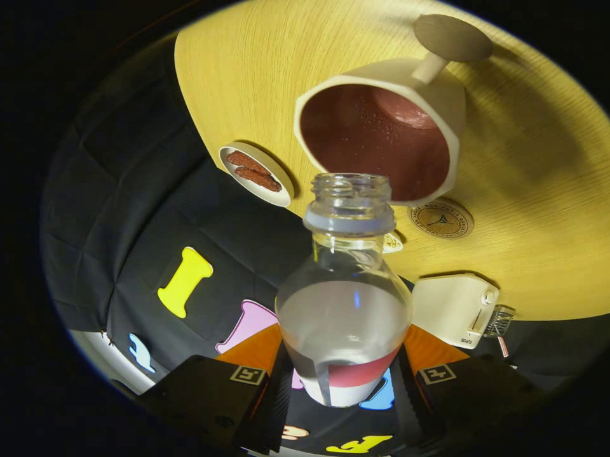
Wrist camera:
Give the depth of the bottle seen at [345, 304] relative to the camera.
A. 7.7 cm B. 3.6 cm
A. 7.7 cm
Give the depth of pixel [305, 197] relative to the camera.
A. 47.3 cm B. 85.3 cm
A. 47.3 cm
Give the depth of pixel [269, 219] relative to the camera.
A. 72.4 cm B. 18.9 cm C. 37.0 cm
A. 72.4 cm
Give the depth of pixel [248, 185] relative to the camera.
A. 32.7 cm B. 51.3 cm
B. 51.3 cm
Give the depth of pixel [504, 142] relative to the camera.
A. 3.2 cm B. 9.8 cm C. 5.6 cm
B. 9.8 cm
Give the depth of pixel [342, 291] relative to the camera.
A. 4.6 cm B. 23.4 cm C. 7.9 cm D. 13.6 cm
C. 7.9 cm
